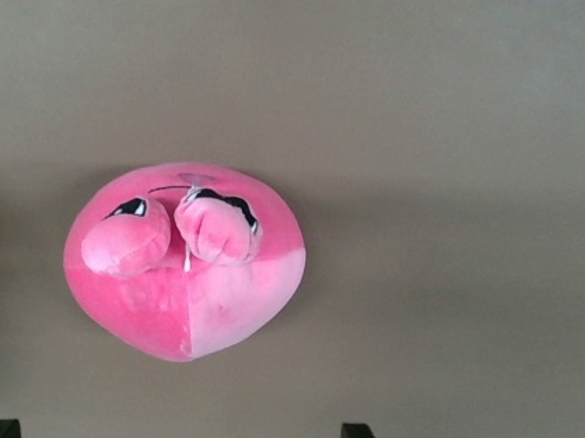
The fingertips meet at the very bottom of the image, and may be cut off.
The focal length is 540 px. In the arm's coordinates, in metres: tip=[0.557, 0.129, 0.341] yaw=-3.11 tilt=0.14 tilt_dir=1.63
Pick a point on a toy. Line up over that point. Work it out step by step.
Toy: pixel (184, 255)
Going straight down, the gripper lands at: (202, 257)
Offset right in the image: about -0.012 m
Offset up in the image: about 0.000 m
Image right, in the arm's axes = (cos(yaw), sin(yaw)) = (cos(-3.11), sin(-3.11)) = (-1.000, -0.032)
Image up, in the arm's axes = (-sin(yaw), cos(yaw)) = (0.032, -1.000)
Move = offset right * image right + offset up * image up = -0.012 * (-1.000, -0.032) + 0.000 * (0.032, -1.000) = (0.012, 0.000) m
Target = tip + move = (0.557, 0.129) + (0.012, 0.000) = (0.569, 0.129) m
Length of the move = sqrt(0.012^2 + 0.000^2) = 0.012 m
Lined up before the move (within 0.02 m)? 0.012 < 0.02, so yes
